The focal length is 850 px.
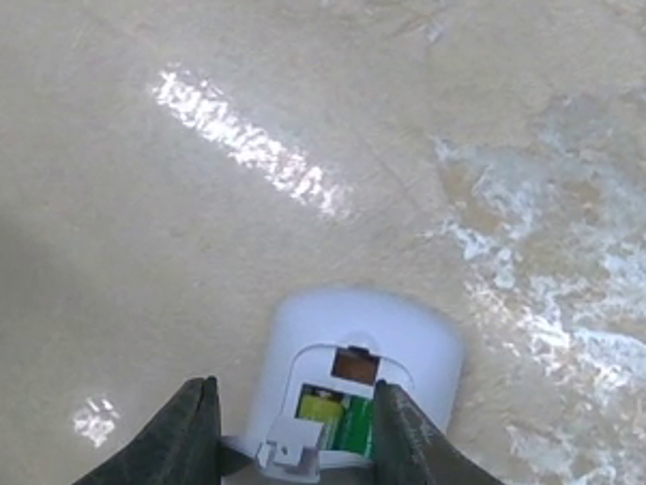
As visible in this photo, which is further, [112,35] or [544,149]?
[112,35]

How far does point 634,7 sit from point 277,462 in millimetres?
148

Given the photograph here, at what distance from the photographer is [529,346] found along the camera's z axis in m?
0.204

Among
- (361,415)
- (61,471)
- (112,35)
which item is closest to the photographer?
(361,415)

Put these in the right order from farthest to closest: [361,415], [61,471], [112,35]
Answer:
1. [112,35]
2. [61,471]
3. [361,415]

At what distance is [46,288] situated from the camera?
8.74 inches

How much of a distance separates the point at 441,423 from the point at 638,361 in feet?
0.167

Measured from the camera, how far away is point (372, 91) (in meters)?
0.221

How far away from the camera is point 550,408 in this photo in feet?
0.658

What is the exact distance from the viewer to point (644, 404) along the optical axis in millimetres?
198

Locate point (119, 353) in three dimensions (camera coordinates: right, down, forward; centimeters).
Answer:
(-5.3, 2.9, 21.6)

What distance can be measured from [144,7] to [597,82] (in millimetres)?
121

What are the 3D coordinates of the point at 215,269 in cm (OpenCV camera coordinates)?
(-2.8, 0.7, 21.7)

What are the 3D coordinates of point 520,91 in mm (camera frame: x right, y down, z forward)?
(50, -38, 216)

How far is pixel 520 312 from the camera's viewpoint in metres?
0.206

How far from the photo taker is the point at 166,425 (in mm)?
118

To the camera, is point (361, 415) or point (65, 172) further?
point (65, 172)

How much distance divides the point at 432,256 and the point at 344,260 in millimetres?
22

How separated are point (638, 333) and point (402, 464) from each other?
0.385ft

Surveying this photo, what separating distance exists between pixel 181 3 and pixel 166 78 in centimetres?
2.1

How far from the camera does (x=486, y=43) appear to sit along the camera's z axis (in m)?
0.220

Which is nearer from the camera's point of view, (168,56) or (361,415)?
(361,415)

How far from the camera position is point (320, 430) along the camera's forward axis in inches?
5.87
